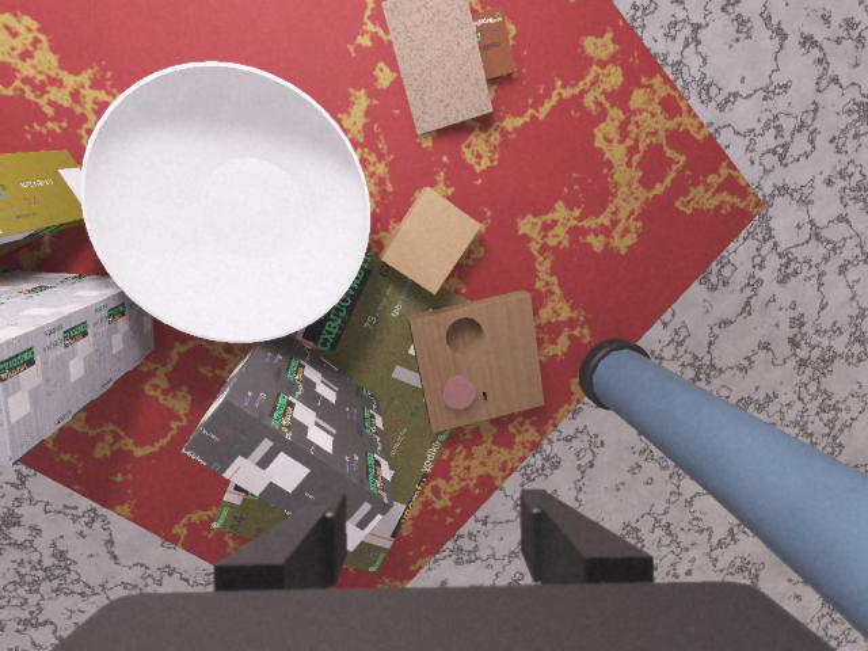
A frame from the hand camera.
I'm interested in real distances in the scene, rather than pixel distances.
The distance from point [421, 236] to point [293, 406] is 20.9 centimeters.
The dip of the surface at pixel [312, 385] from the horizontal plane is 90 degrees.
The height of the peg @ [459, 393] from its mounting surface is 0.8 centimeters.
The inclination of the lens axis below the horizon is 72 degrees.
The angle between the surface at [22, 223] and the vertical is 18 degrees.
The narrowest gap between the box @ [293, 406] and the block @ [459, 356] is 5.2 centimeters.
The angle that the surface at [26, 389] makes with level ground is 90 degrees.
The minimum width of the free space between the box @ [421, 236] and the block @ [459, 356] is 2.4 centimeters.
